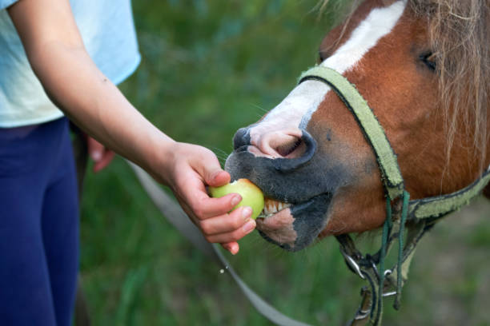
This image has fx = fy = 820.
(1) Please work out how wide the halter strap near [365, 125] is. Answer in cm.
Solution: 2.0
(2) What is the depth value of the halter strap near [365, 125] (cm)?
Solution: 92.8
(3) The green apple near [246, 193] length (cm)?
Solution: 5.6
(4) Estimate the true distance between the green apple near [246, 193] and the metal ring on halter near [352, 264]. Answer in cm.
Solution: 23.1
